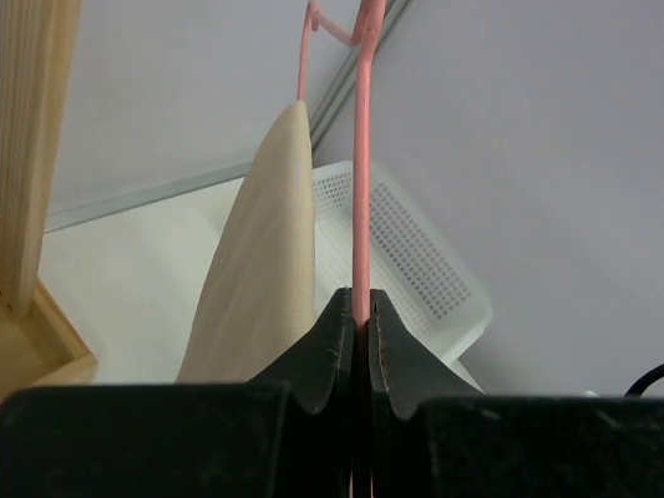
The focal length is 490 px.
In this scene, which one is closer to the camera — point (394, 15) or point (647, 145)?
point (647, 145)

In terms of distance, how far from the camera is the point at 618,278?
0.667 m

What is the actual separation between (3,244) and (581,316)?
2.426 feet

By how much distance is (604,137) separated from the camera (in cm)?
61.8

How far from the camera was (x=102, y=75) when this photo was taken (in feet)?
1.711

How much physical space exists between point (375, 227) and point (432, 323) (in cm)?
19.6

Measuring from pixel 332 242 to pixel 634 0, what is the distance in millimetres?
542

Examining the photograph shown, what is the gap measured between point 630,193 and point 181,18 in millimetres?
594

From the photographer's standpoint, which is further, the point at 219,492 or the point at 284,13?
the point at 284,13

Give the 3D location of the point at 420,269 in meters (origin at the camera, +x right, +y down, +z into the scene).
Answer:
(0.155, 0.036, 0.842)

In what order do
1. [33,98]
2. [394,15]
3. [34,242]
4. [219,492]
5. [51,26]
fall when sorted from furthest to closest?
[394,15]
[34,242]
[33,98]
[51,26]
[219,492]

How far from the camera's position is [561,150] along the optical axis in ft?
2.165

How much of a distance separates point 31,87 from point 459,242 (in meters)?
0.658

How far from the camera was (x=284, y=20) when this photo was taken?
2.070ft

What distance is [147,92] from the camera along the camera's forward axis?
58.5cm

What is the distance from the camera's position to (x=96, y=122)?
0.572 metres

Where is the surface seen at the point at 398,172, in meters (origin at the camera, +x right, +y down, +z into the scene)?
(0.117, -0.135, 0.849)

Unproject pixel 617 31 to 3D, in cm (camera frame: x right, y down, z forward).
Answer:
(35.1, -26.8, 56.9)

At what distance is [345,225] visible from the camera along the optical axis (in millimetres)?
874

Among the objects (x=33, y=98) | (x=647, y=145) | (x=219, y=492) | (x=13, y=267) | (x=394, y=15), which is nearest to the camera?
(x=219, y=492)

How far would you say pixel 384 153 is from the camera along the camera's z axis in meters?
0.855

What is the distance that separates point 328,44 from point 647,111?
454 mm

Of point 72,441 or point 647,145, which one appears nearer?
point 72,441
